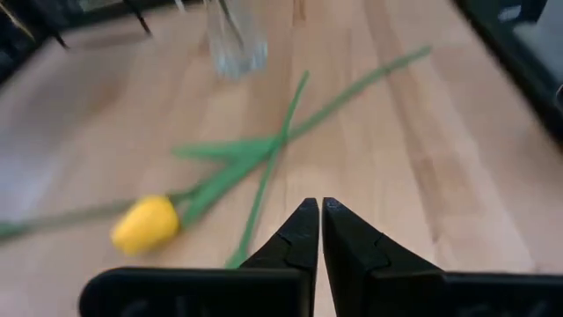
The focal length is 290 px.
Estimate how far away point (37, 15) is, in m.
0.55
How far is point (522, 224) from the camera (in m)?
0.17
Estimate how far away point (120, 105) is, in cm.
36.4
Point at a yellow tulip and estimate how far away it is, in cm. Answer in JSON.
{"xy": [144, 224], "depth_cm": 19.7}
